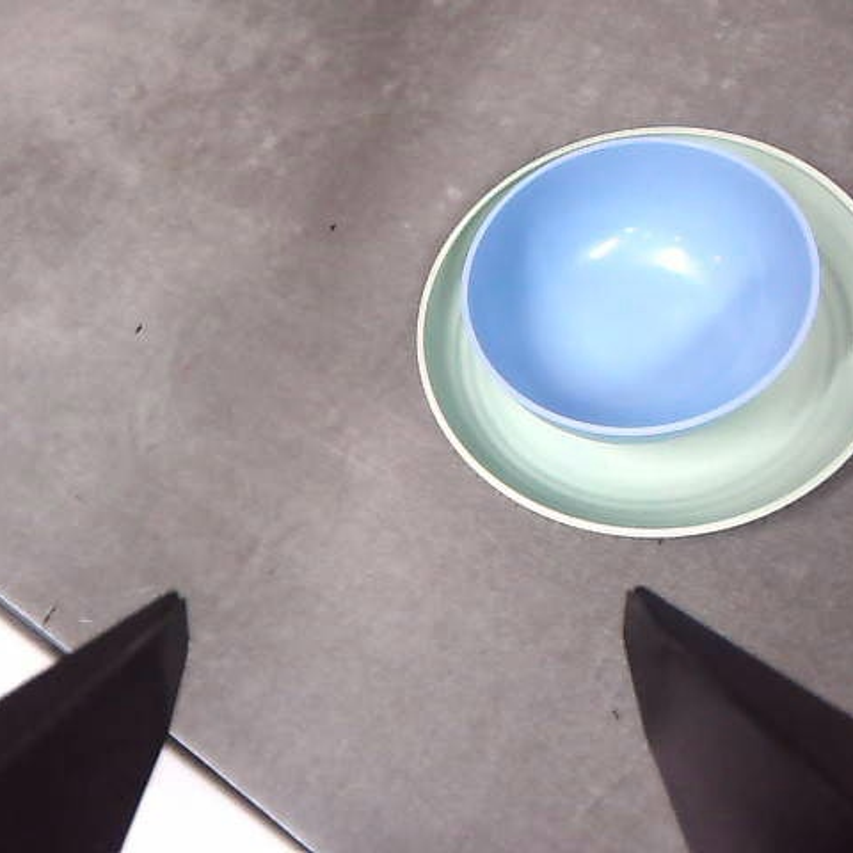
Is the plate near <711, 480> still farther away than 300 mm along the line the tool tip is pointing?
nope

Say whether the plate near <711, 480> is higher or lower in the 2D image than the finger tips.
higher

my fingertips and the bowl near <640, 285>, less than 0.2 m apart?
nope

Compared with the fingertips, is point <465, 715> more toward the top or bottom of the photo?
bottom

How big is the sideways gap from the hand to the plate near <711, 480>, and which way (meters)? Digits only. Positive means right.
0.127

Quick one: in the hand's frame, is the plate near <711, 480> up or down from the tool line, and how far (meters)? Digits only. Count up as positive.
-0.071

